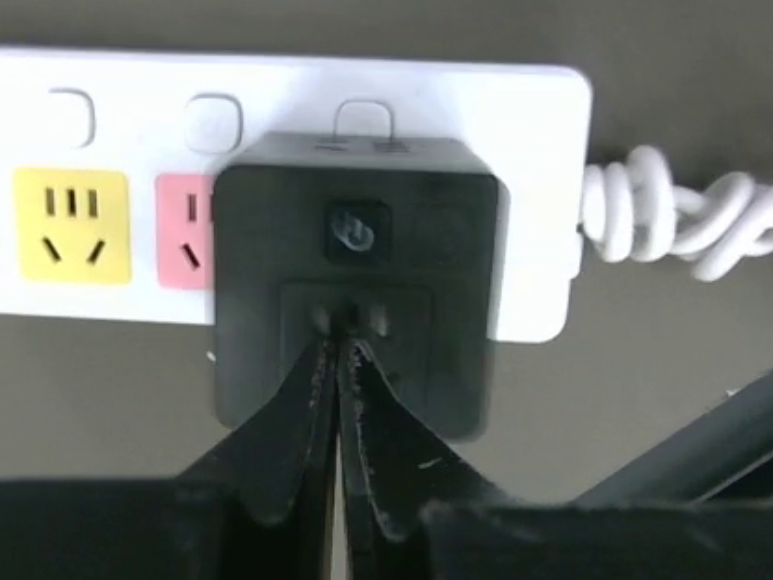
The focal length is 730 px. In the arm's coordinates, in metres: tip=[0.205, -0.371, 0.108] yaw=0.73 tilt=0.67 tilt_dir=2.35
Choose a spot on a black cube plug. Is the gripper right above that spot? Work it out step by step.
Black cube plug: pixel (359, 266)
Going straight down, the gripper lands at: (351, 268)
Gap right in the picture ≈ 0.005 m
Gap up in the picture ≈ 0.019 m
Picture right, in the arm's axes = (cos(yaw), sin(yaw)) = (cos(0.73), sin(0.73)) = (0.745, 0.667)
Picture up, in the arm's axes = (-sin(yaw), cos(yaw)) = (-0.667, 0.745)
Move = gap right * picture right + gap up * picture up = 0.005 * (0.745, 0.667) + 0.019 * (-0.667, 0.745) = (-0.009, 0.017) m
Target = tip + move = (0.205, -0.371) + (-0.009, 0.017) = (0.196, -0.354) m
Length of the move = sqrt((-0.009)^2 + 0.017^2) = 0.019 m
Lined up (within 0.02 m)? 0.019 < 0.02, so yes
